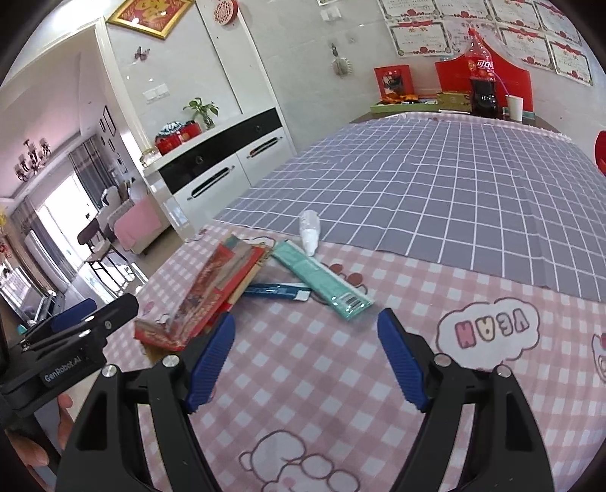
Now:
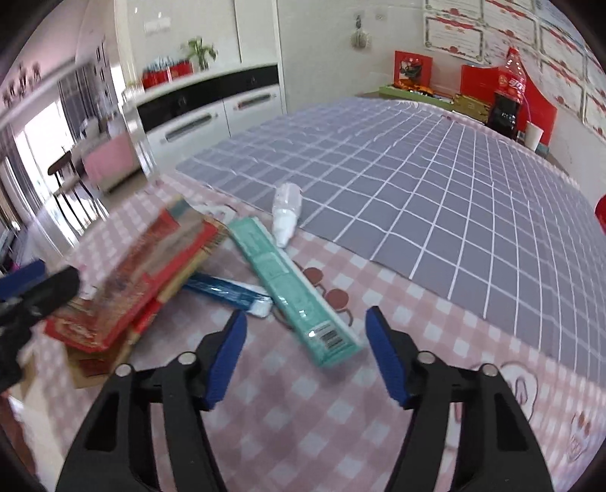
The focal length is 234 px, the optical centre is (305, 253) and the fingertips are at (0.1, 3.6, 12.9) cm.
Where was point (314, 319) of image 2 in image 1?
[339, 292]
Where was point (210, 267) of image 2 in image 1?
[261, 279]
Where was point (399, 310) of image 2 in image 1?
[400, 277]
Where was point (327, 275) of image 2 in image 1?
[346, 266]
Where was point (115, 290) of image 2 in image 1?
[189, 307]
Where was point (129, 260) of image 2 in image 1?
[198, 284]
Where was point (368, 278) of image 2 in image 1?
[375, 261]
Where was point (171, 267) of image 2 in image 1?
[235, 280]
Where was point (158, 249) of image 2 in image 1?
[222, 272]
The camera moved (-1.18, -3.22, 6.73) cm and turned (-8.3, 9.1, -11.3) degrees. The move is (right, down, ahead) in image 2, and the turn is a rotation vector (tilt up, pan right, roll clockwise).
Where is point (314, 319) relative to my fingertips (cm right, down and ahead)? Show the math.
Match in image 1: (339, 292)
Lens distortion: small
Without the rotation = (339, 292) rotated by (8.3, -9.1, 11.3) degrees = (297, 260)
Shift in y = 260 - 319 = -59 px
Pixels from centre = 260 - 253 = 7 px
Depth = (focal length * move down - pixels from centre * move ahead) / shift = (234 * (-3.22) - 7 * 6.73) / (-59) = (-753.48 - 47.11) / (-59) = -800.59 / (-59) = 13.6 cm
Right of the camera = (x - centre x) * depth / focal length = (314 - 305) * 13.6 / 234 = 0.5 cm
Down from the camera = (y - centre y) * depth / focal length = (319 - 253) * 13.6 / 234 = 3.8 cm
Offset = (right, down, depth) - fingertips = (0.5, 3.8, 13.6) - (0.1, 3.6, 12.9) = (0.4, 0.2, 0.7) cm
Would closing now pinch that exact spot? maybe
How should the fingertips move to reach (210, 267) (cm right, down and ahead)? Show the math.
Match in image 1: (261, 279)
Lens distortion: small
Without the rotation = (261, 279) rotated by (8.3, -9.1, 11.3) degrees = (220, 232)
Shift in y = 232 - 267 = -35 px
Pixels from centre = 232 - 253 = -21 px
Depth = (focal length * move down - pixels from centre * move ahead) / shift = (234 * (-3.22) - (-21) * 6.73) / (-35) = (-753.48 - (-141.33)) / (-35) = -612.15 / (-35) = 17.5 cm
Right of the camera ≈ -7.5 cm
Down from the camera ≈ 1.1 cm
Offset = (right, down, depth) - fingertips = (-7.5, 1.1, 17.5) - (0.1, 3.6, 12.9) = (-7.6, -2.5, 4.6) cm
Would closing now pinch that exact spot? no
